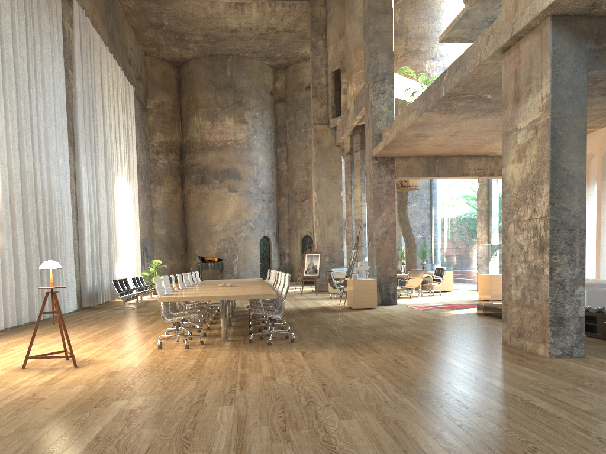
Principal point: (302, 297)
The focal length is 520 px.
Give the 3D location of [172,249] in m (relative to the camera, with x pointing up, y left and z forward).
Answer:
(2.49, 6.76, 26.93)

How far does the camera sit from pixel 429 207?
2022 cm

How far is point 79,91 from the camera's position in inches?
576

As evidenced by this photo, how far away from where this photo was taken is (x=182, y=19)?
72.0ft

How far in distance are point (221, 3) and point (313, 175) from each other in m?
7.80

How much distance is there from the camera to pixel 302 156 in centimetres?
2721

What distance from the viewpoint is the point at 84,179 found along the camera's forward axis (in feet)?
48.5

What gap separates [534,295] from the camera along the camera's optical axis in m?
6.27

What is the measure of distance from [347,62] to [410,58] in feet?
8.80

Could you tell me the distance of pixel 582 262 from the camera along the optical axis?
5.99m

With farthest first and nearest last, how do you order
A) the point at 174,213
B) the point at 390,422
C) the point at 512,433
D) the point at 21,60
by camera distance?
the point at 174,213 > the point at 21,60 > the point at 390,422 > the point at 512,433

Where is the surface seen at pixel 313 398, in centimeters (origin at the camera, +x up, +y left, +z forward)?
(-88, -9, 450)

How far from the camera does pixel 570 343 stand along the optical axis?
603cm

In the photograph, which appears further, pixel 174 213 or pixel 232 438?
pixel 174 213

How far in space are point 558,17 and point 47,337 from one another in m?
8.76

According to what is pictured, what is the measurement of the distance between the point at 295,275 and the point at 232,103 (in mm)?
9320

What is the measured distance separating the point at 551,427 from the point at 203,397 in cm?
281

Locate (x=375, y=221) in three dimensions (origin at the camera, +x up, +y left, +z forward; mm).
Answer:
(1956, -1881, 13496)

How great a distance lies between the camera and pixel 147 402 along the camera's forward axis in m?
4.51

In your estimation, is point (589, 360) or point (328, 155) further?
point (328, 155)

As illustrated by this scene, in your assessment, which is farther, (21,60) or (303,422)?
(21,60)

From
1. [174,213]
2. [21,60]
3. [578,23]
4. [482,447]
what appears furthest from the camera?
[174,213]

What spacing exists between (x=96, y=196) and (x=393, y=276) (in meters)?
9.19
